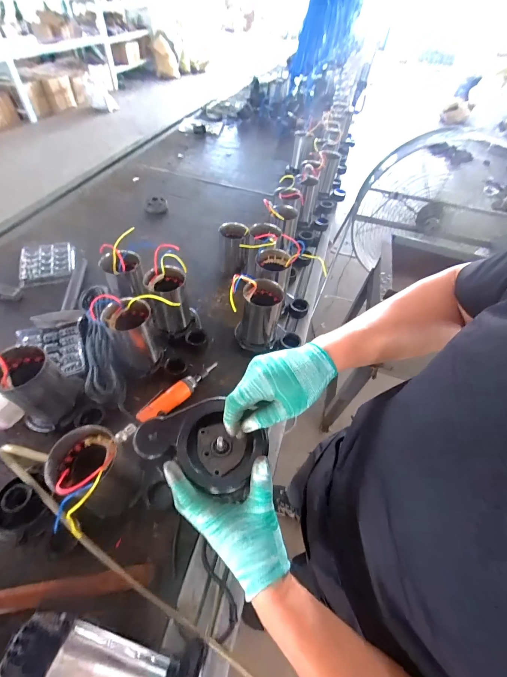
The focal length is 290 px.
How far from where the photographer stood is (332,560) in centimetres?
36.8

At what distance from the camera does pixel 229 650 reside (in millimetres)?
416

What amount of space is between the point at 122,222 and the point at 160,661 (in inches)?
49.22

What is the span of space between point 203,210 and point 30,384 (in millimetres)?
896

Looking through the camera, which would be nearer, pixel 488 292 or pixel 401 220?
pixel 488 292

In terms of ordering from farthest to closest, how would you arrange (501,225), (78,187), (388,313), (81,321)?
(501,225), (78,187), (81,321), (388,313)

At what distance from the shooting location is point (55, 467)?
41.7 centimetres

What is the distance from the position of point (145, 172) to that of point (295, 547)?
5.297 ft

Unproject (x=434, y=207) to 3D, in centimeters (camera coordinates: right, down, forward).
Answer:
(87.4, -63.0, 139.7)

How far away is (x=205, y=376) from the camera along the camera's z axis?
0.671 m

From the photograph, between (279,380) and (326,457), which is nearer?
(279,380)

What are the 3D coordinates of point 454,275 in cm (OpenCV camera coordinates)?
(27.1, -8.4, 39.0)

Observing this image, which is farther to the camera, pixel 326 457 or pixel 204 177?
pixel 204 177

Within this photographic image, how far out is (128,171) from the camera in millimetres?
1239

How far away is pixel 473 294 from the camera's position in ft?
1.057

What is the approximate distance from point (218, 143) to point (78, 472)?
1679mm

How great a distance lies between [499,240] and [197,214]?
58.75 inches

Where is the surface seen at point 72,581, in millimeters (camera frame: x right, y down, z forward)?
(-277, 372, 443)

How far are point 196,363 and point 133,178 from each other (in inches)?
38.77

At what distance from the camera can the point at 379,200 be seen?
1.499 metres

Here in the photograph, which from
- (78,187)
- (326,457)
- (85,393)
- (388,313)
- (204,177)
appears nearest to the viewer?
(388,313)

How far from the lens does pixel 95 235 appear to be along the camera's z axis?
1.150 m

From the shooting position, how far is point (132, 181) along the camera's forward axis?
1.238 meters
